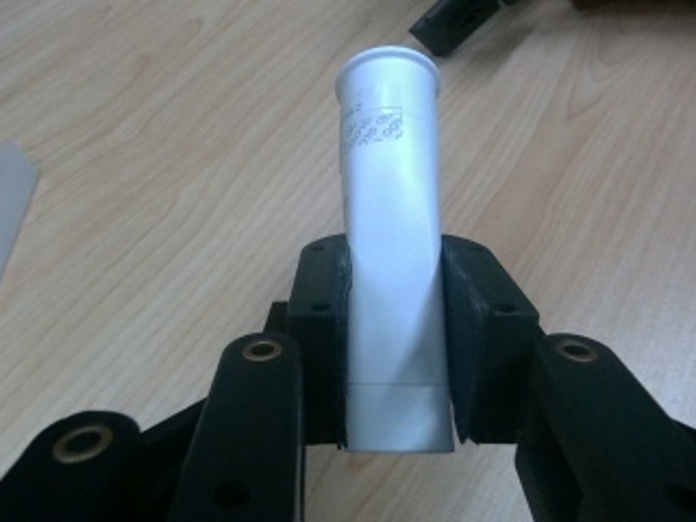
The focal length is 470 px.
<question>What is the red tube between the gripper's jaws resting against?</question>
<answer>The tube is white, not red; the black jaws hold it.</answer>
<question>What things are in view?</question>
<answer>A white tube, black gripper jaws, a wood-grain surface, a black object and a grey object's edge.</answer>
<question>For this image, is the spot at pixel x=144, y=379 less than 0.33 m away from the camera? (yes/no)</question>
<answer>Yes</answer>
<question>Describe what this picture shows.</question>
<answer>A black two-jawed gripper holds a white cylindrical tube above a light wood-grain surface, with parts of other objects at the edges.</answer>
<question>Could you figure out which of the spot at pixel x=151, y=460 and the white plastic tube near x=390, y=229 is farther away?</question>
<answer>The white plastic tube near x=390, y=229</answer>
